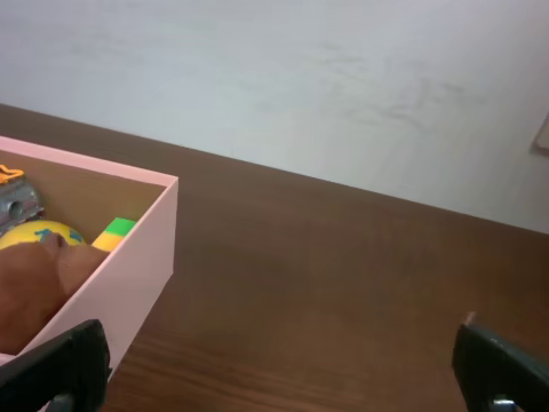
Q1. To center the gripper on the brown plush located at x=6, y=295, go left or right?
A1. left

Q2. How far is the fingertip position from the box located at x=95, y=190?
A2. around 28.6 centimetres

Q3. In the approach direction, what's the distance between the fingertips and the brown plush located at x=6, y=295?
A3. around 8.7 centimetres

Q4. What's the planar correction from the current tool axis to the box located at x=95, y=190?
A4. 16.8 centimetres left, then 5.1 centimetres down

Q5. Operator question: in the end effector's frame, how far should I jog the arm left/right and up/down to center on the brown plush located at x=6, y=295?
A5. 15.1 centimetres left, then 5.6 centimetres down

